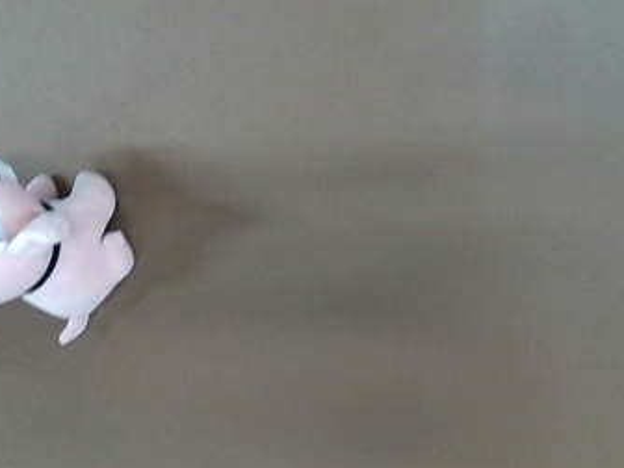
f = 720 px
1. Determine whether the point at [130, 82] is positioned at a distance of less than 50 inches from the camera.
Yes.
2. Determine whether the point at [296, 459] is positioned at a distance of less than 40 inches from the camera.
Yes.
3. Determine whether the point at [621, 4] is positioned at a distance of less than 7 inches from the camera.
No.
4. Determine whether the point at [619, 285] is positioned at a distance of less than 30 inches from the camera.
Yes.
